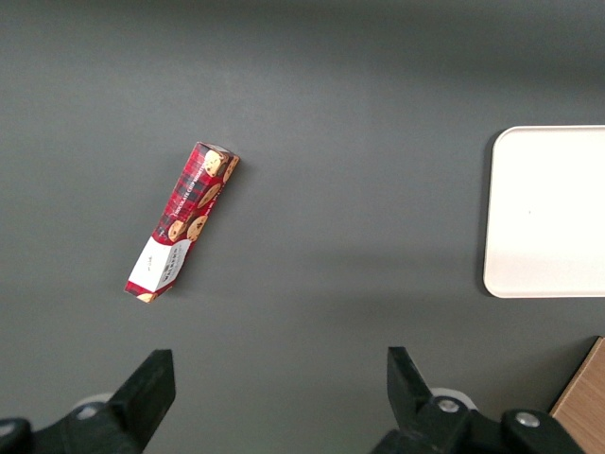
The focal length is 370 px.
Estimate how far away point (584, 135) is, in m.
0.524
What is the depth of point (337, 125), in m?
0.513
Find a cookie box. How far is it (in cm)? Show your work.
Pixel: (211, 165)
Endpoints: (140, 299), (220, 146)
Apparent size = √((220 − 140)² + (299 − 146)²) = 173 px
Physical size ≈ 22.6 cm
Distance from the camera = focal length × physical size / apparent size = 370 × 22.6 / 173 = 48.3 cm
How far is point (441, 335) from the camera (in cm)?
57.6
